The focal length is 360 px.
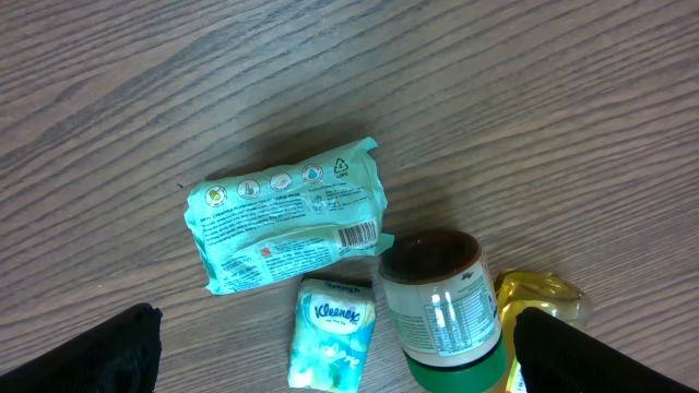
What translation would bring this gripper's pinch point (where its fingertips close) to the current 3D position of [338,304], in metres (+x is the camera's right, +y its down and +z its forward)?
(-0.005, 0.037, 0.137)

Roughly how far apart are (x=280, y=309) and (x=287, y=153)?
0.115 metres

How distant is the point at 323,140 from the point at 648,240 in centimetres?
26.1

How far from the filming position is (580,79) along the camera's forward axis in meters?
0.235

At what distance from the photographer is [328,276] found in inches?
10.07

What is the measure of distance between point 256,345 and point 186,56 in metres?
0.205

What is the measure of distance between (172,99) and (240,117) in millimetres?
42

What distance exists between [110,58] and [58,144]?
0.209 ft

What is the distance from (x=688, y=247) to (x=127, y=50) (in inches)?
16.65

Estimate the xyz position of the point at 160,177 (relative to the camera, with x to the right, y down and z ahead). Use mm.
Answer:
(-120, -11, 228)

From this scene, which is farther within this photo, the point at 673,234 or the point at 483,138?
the point at 673,234

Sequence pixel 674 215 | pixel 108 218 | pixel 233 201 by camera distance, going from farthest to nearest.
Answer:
pixel 674 215, pixel 108 218, pixel 233 201

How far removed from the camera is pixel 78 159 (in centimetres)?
22.0

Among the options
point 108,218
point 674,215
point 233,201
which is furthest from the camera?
point 674,215

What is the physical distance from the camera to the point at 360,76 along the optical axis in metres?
0.222

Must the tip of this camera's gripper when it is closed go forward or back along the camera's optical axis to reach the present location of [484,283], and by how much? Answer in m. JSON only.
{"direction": "forward", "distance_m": 0.105}

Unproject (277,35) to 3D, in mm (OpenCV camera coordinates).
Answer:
(-41, -96, 212)

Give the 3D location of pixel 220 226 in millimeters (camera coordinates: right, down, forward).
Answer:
(-75, 19, 209)

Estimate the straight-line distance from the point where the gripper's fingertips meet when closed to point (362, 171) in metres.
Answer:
0.134

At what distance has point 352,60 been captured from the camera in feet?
0.720

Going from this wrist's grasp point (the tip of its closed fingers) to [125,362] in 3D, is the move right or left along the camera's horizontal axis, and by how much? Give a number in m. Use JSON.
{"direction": "left", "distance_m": 0.050}

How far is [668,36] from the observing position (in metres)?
0.233

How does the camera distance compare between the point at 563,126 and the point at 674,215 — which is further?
the point at 674,215

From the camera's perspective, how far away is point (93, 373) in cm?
7.0

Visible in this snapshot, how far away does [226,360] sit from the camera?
266mm

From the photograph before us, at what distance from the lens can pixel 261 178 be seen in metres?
0.207

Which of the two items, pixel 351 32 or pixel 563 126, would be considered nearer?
pixel 351 32
